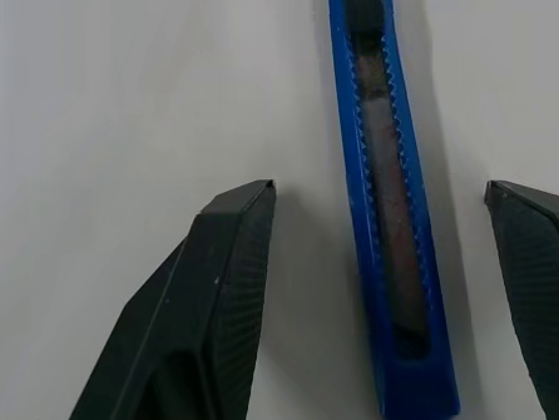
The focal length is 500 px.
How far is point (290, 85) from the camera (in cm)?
11.3
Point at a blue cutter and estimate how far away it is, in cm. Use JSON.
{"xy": [414, 367], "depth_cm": 9.1}
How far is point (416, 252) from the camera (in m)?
0.098
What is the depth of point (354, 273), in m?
0.100
